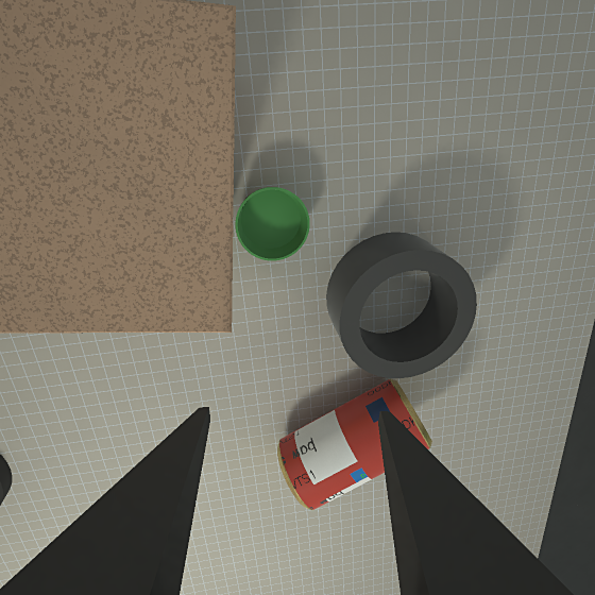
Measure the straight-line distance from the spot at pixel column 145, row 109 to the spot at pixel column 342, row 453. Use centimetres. 30.8
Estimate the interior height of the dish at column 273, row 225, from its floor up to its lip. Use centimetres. 1.7
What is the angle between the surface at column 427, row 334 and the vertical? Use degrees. 0
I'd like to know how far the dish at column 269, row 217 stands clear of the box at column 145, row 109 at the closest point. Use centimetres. 0.4
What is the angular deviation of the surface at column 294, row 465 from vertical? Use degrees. 35
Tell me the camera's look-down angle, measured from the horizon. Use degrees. 65
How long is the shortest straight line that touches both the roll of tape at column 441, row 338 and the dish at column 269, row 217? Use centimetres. 3.9
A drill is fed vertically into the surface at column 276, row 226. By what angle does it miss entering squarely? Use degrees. 0
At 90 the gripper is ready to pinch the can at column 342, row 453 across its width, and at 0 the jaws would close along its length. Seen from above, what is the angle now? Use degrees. 31
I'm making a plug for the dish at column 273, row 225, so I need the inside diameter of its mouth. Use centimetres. 5.0
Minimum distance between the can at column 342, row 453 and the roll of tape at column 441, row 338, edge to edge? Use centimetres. 1.9
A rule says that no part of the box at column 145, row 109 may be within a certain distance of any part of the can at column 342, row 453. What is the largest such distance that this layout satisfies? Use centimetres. 19.3
